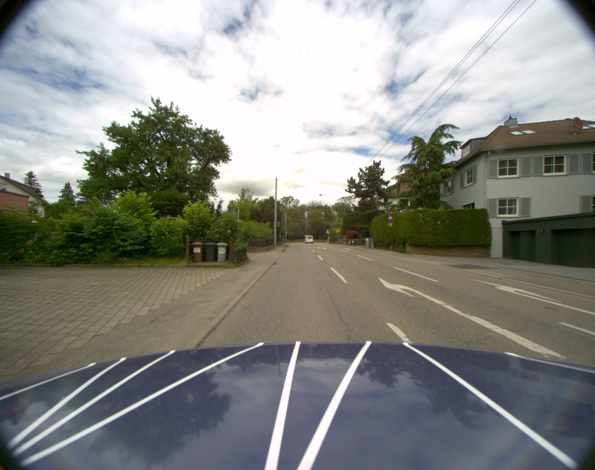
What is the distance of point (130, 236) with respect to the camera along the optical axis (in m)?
8.38

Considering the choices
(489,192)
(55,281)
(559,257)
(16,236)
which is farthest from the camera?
(489,192)

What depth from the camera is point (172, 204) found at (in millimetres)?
13668

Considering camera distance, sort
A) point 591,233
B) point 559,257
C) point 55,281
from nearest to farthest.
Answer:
point 55,281 → point 591,233 → point 559,257

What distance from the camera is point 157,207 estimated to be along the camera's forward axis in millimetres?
13228

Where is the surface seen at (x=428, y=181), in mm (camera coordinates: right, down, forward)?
(12225, -5262, 19764)

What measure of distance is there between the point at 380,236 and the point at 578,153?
14.4m

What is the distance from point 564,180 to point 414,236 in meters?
10.5

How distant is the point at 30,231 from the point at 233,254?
6741 millimetres

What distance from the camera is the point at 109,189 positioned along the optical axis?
14.2 metres

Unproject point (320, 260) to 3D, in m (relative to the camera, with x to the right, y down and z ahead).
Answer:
(1.37, 1.46, 12.94)

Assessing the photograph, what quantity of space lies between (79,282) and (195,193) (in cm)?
1143

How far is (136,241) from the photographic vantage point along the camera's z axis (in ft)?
27.7

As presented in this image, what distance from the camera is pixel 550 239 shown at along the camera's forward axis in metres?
11.9

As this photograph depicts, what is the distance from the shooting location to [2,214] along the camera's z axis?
6.93 m

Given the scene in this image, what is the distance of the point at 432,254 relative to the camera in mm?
16602

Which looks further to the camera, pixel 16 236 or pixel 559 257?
pixel 559 257

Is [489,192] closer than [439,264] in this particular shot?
No

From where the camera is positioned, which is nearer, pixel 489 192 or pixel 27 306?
pixel 27 306

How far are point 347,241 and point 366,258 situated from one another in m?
25.7

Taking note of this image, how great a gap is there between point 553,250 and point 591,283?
23.6 feet

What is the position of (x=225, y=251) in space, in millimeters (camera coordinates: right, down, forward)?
(-3460, 657, 9838)

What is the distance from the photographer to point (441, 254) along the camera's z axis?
1644 cm
